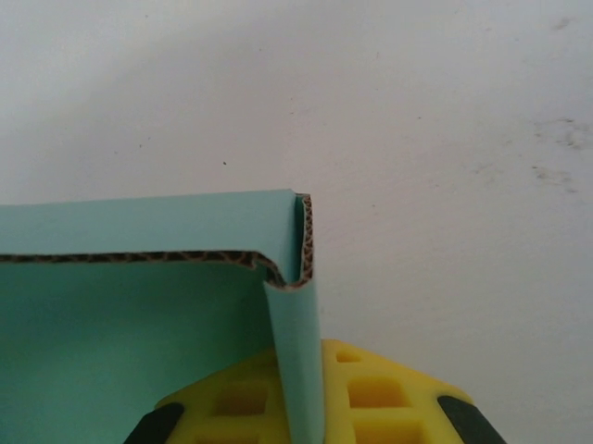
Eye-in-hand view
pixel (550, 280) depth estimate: 107 mm
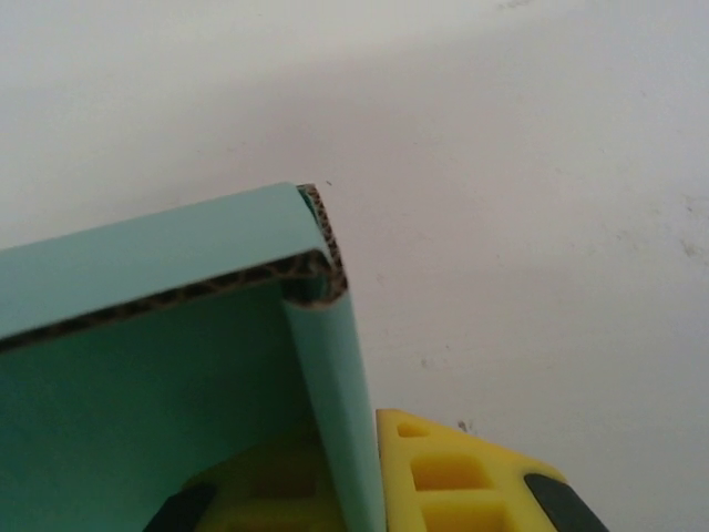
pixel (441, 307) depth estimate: 131 mm
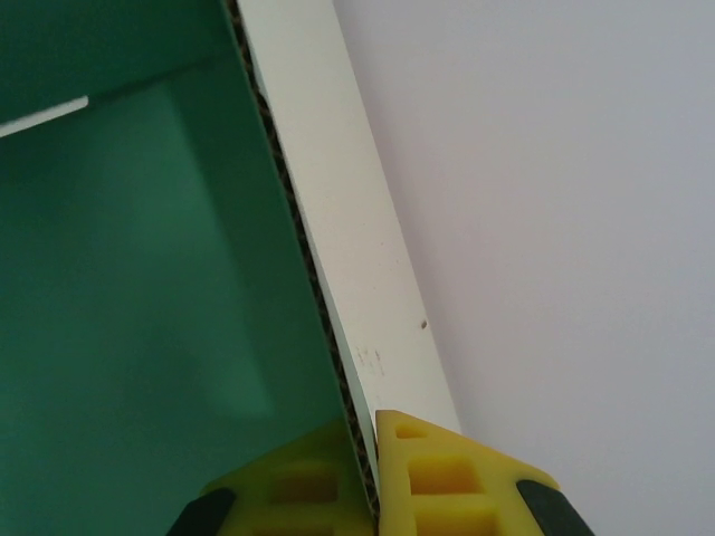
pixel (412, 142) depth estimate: 395 mm
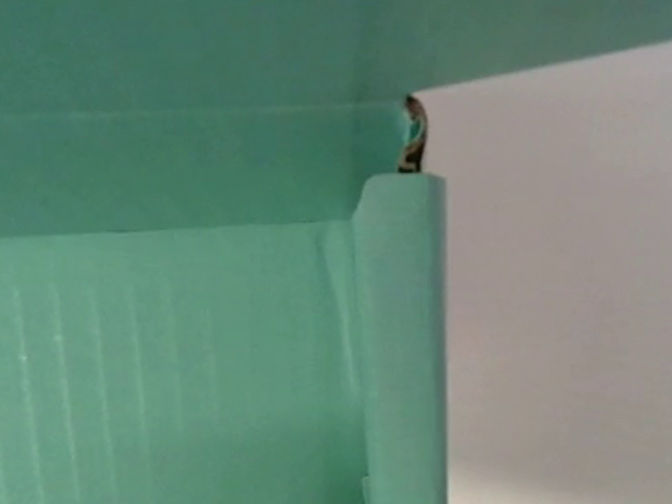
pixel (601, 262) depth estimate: 252 mm
